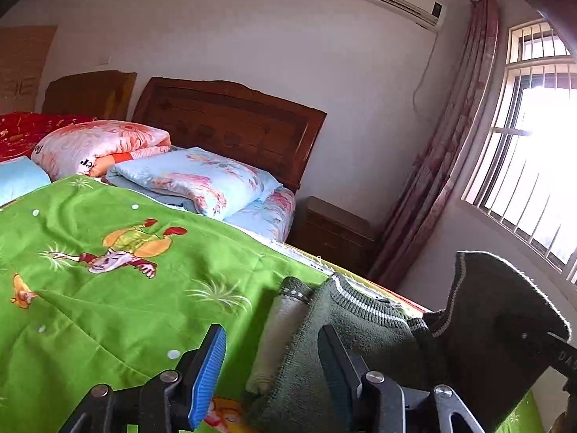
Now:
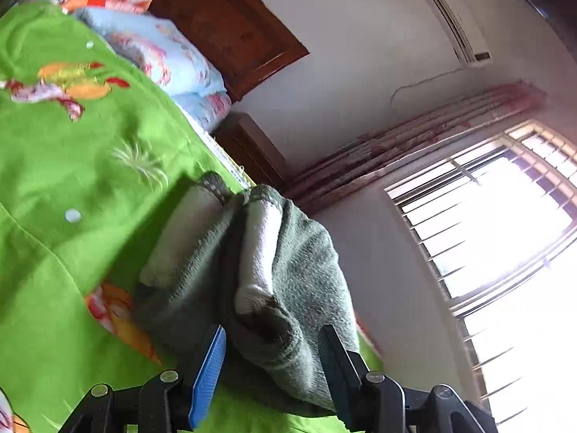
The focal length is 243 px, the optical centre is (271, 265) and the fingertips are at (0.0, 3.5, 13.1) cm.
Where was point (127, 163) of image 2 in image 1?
[209, 298]
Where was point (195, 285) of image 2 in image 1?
[290, 384]
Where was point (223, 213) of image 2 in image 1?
[308, 311]
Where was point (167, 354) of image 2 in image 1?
out of view
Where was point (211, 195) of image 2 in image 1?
[293, 300]
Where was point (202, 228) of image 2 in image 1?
[288, 334]
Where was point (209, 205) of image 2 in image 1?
[293, 308]
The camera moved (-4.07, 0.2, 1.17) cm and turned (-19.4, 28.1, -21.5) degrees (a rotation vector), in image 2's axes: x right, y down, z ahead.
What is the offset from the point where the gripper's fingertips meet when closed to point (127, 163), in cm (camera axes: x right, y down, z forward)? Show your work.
In image 1: (209, 298)
Lens distortion: too large to triangulate
Depth ≈ 16.6 cm
Right of the camera ≈ -12.2 cm
Down from the camera ≈ -8.7 cm
From the fingertips = (right, down, depth) - fingertips = (-12.2, -8.7, 16.6) - (0.0, 3.5, 13.1) = (-12.2, -12.2, 3.5) cm
Between the fingers? no
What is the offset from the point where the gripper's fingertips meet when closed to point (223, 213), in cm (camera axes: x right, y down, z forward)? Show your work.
In image 1: (308, 311)
Lens distortion: small
With the camera's turn undone = (308, 311) rotated by (19.4, -28.1, 21.5) degrees = (182, 216)
Parallax in x = 182 - 223 = -41 px
Pixels from centre = 182 - 271 = -89 px
Depth = (focal length × move right - pixels from centre × move ahead) / parallax = (243 × (-4.07) - (-89) × 1.17) / (-41) = (-989.01 - (-104.13)) / (-41) = -884.88 / (-41) = 21.6 cm
Right of the camera ≈ -4.5 cm
Down from the camera ≈ -4.8 cm
From the fingertips = (right, down, depth) - fingertips = (-4.5, -4.8, 21.6) - (0.0, 3.5, 13.1) = (-4.5, -8.3, 8.5) cm
Between the fingers? no
